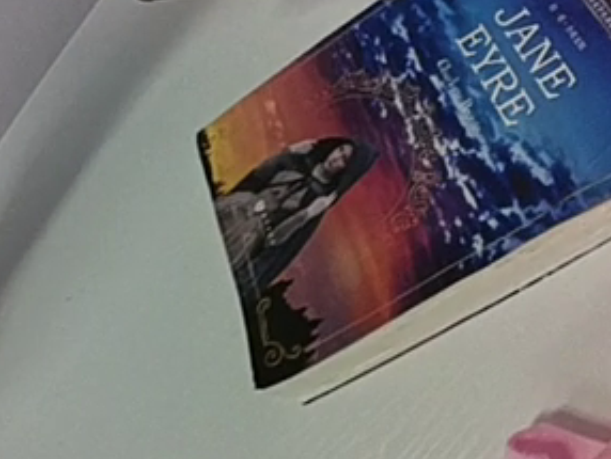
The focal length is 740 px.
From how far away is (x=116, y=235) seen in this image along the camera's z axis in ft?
1.387

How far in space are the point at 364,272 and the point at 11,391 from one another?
27.2cm

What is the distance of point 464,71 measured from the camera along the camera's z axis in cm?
29.5

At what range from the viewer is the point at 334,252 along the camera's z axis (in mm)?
303

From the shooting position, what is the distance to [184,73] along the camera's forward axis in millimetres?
434

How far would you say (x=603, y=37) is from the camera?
265mm

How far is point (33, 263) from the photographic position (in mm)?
464

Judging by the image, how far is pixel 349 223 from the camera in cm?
30.3

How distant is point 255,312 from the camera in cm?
31.3

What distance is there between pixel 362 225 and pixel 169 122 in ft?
0.572

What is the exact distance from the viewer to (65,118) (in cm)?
49.4

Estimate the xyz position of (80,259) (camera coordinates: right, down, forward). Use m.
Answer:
(-0.138, 0.018, 0.438)

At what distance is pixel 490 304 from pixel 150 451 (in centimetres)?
19.0

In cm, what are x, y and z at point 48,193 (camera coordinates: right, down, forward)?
(-17.4, -2.6, 47.8)

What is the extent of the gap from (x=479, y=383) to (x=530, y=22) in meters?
0.147

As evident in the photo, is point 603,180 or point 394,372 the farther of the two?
point 394,372

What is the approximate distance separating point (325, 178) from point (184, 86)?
152 millimetres

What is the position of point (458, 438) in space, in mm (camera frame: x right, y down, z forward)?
(60, 81, 276)

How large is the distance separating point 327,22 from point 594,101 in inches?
6.58

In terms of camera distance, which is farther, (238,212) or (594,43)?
(238,212)

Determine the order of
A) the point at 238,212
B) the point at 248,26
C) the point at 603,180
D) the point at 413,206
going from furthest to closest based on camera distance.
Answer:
the point at 248,26 > the point at 238,212 > the point at 413,206 > the point at 603,180

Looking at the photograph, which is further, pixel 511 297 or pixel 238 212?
pixel 238 212

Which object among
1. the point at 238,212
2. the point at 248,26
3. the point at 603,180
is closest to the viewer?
the point at 603,180
